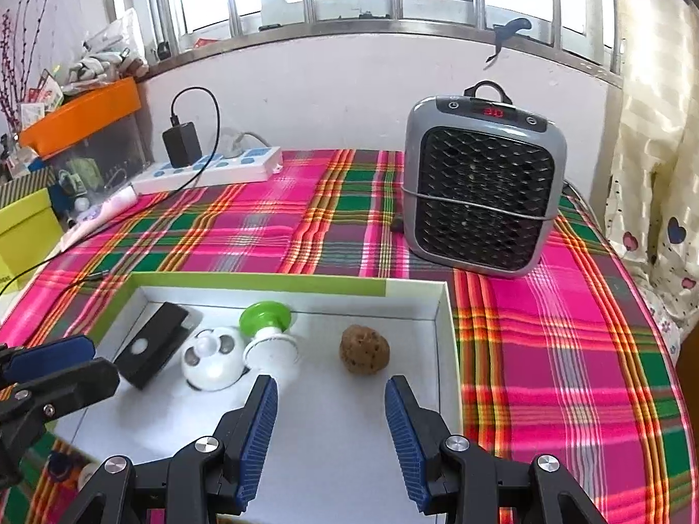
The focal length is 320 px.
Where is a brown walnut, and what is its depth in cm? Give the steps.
Position in the image: (364, 349)
Opposite edges: (339, 346), (390, 356)
Size in pixels = sqrt((390 - 339)^2 + (356 - 346)^2) = 52 px
Real size ≈ 2.9 cm
Depth = focal length * real size / size in pixels = 320 * 2.9 / 52 = 17.8 cm
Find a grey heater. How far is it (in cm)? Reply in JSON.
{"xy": [482, 185], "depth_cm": 18.2}
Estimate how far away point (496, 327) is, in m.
0.197
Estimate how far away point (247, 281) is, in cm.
20.9
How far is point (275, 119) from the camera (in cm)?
49.6
